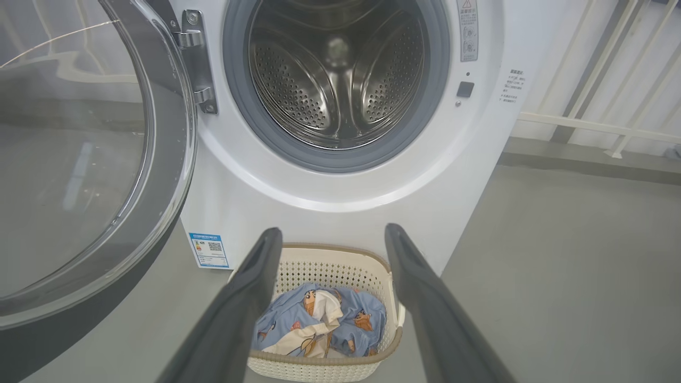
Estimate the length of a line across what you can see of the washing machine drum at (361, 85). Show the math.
Actual size ~ 31.5 cm
Edge pixels: (230, 85), (443, 85)
Size in the image = 443 - 230 = 213 px
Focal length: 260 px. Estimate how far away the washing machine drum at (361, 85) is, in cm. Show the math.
Depth = focal length * actual size / size in the image = 260 * 31.5 / 213 = 38.5 cm
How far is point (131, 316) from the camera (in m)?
0.505
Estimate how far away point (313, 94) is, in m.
0.427
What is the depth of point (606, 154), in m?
1.336
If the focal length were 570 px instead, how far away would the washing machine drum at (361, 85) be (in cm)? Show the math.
Depth = focal length * actual size / size in the image = 570 * 31.5 / 213 = 84.3 cm
